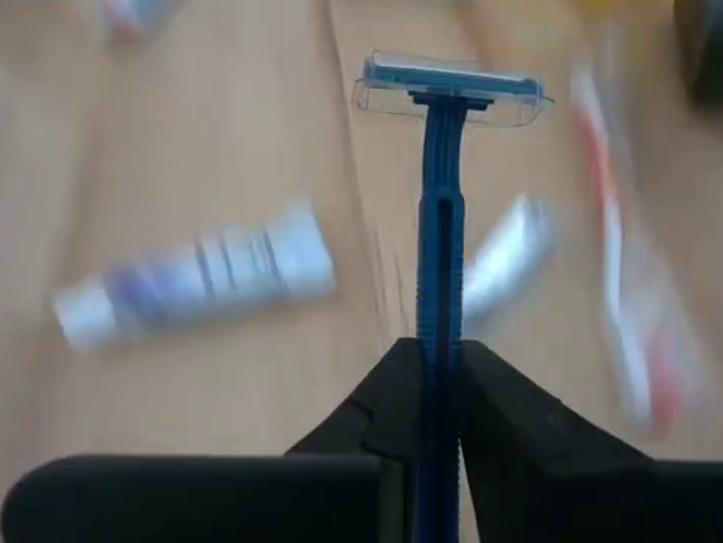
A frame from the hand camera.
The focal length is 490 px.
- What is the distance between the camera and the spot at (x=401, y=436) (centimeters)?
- About 6.4 centimeters from the camera.
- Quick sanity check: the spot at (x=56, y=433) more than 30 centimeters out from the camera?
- No
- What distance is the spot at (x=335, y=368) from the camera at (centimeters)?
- The spot at (x=335, y=368) sits about 17.8 centimeters away.
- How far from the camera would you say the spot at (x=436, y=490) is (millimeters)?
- Its depth is about 93 millimeters.
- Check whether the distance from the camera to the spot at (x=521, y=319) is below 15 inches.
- Yes
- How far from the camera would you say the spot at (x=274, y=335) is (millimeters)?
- The camera is 189 millimeters from the spot at (x=274, y=335).
